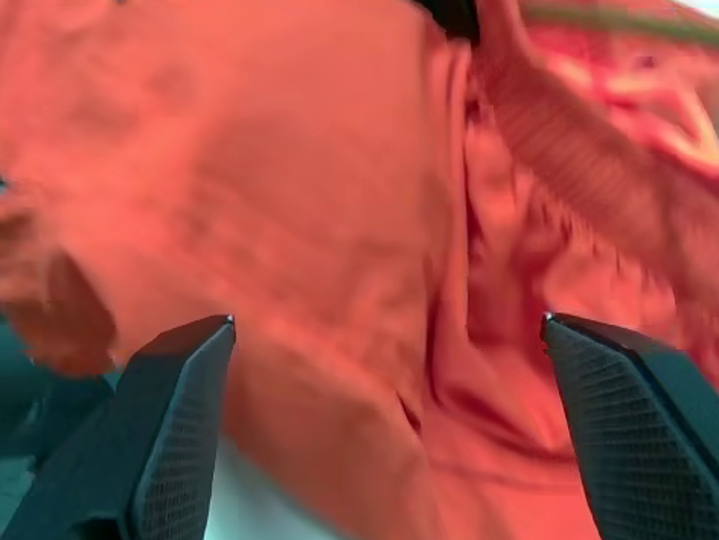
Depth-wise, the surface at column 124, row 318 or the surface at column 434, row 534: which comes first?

When the surface at column 124, row 318 and the surface at column 434, row 534 are compared by distance to the camera, the closer is the surface at column 124, row 318.

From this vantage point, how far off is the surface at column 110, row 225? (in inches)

In this image, the depth of the surface at column 110, row 225 is roughly 4.5 in.

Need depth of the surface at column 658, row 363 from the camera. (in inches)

The estimated depth of the surface at column 658, row 363 from the camera is 3.1 in.

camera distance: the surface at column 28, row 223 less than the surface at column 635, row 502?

No

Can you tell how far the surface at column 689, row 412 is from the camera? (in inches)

From where the picture was taken, the surface at column 689, row 412 is about 2.8 in away.

